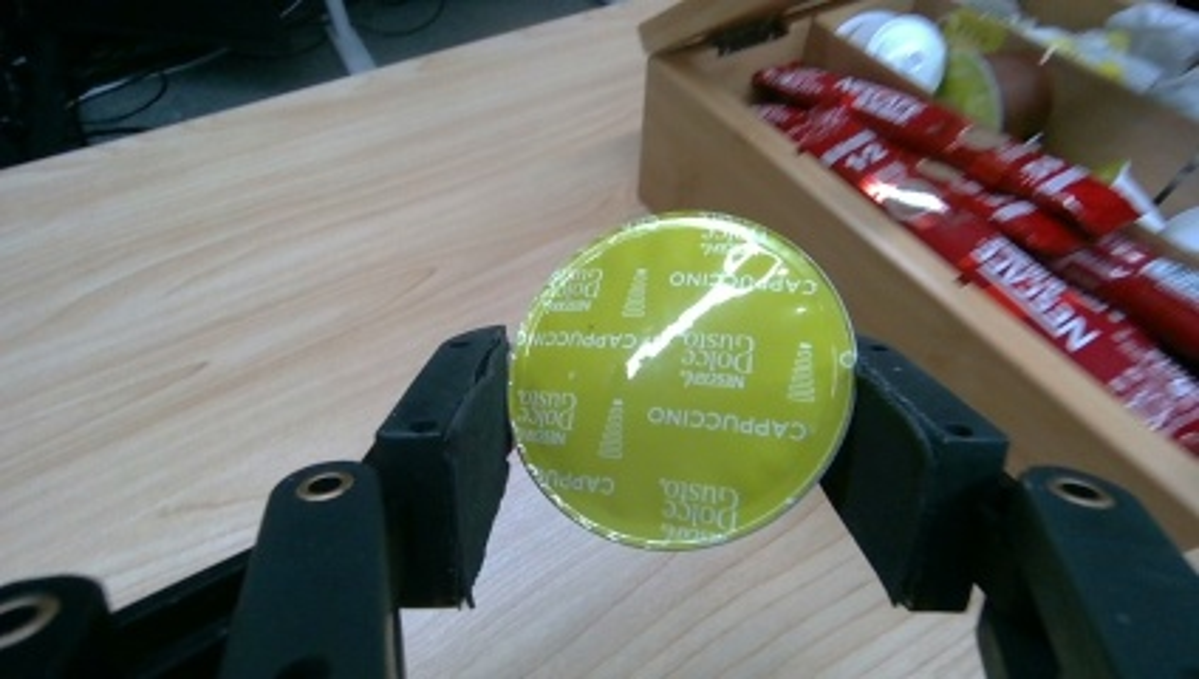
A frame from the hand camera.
(1) gripper aperture needed for the yellow-green foil-topped capsule at pixel [680, 389]?
1. 0.081 m
2. 0.141 m
3. 0.246 m
4. 0.047 m
Solution: 4
(2) Estimate the distance between the camera and the yellow-green foil-topped capsule at pixel [680, 389].
1. 0.171 m
2. 0.040 m
3. 0.082 m
Solution: 3
